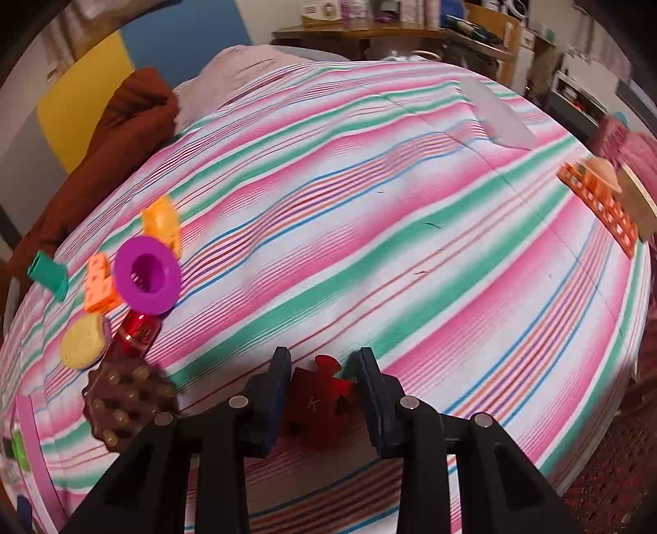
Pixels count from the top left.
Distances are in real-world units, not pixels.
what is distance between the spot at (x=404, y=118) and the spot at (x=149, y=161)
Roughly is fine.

33 centimetres

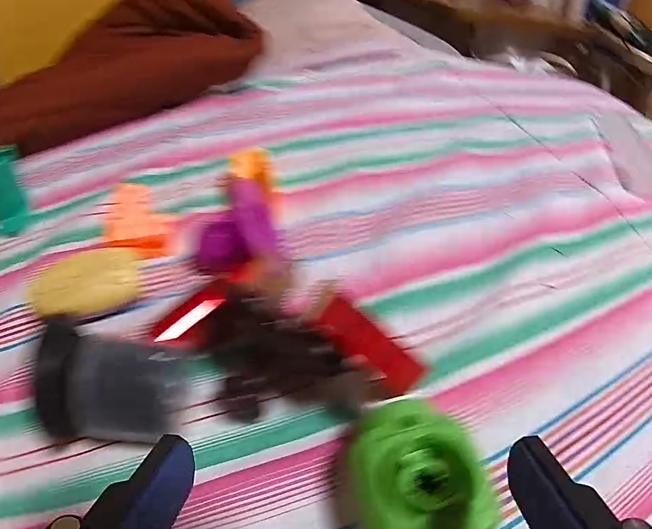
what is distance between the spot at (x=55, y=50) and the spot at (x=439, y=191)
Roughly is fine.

87 centimetres

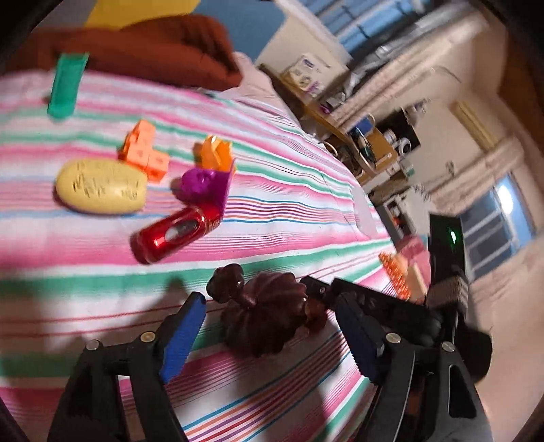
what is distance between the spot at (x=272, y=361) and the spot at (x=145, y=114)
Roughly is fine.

30 centimetres

